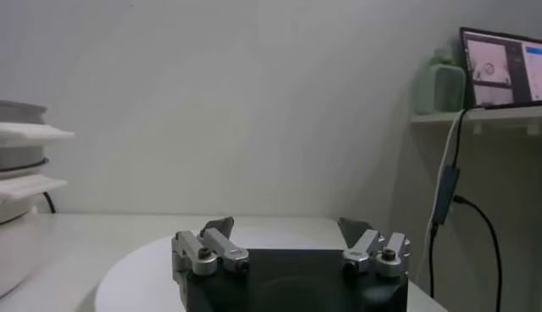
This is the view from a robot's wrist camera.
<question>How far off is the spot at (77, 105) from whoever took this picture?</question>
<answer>0.601 m or so.</answer>
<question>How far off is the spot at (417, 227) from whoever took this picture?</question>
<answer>0.796 m or so.</answer>
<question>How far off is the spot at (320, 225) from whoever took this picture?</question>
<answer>0.665 m or so.</answer>
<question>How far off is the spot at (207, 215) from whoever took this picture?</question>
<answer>0.670 m or so.</answer>
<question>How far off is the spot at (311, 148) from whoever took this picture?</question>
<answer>0.706 m or so.</answer>
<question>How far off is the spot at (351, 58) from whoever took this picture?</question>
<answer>0.698 m or so.</answer>
